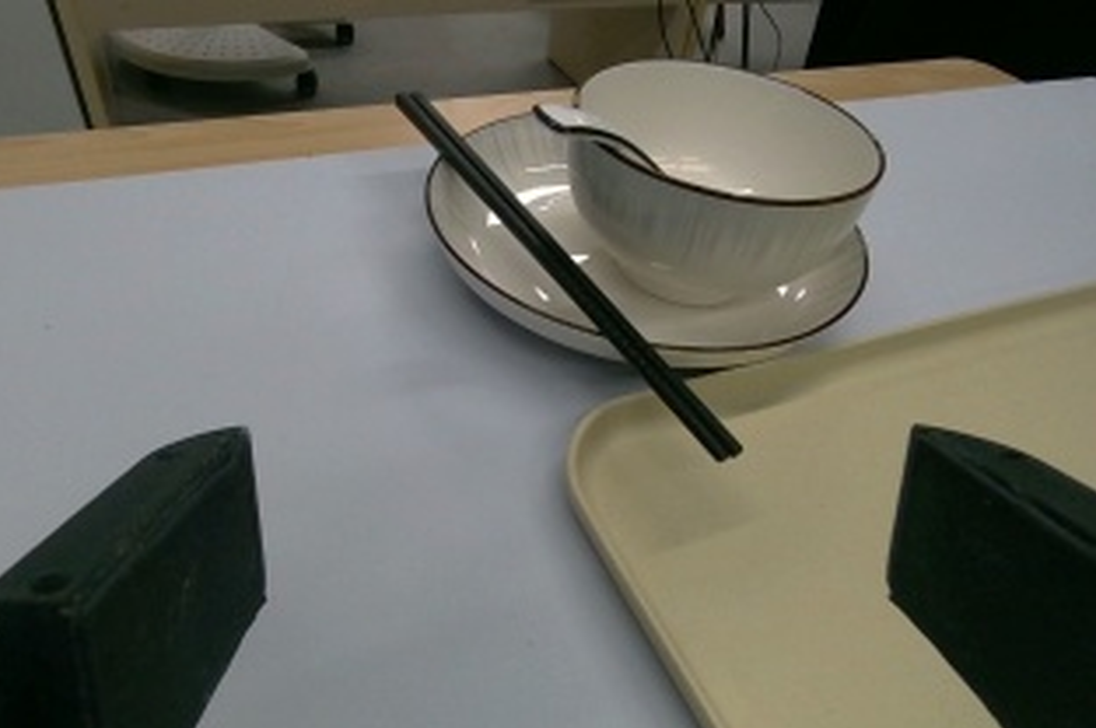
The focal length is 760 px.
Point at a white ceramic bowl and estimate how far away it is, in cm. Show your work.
Pixel: (716, 229)
Opposite edges: (569, 158), (858, 216)
Apparent span = √((858 − 569)² + (216 − 158)²) = 295 px
Actual span ≈ 10.0 cm
Depth = focal length × actual span / apparent span = 760 × 10.0 / 295 = 25.8 cm
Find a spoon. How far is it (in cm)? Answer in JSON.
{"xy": [565, 120], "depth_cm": 23.1}
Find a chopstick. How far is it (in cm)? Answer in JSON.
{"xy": [635, 348], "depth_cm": 23.9}
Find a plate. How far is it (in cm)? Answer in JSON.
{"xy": [519, 148], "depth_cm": 35.7}
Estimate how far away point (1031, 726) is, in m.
0.074
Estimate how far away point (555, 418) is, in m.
0.263
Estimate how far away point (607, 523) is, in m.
0.230
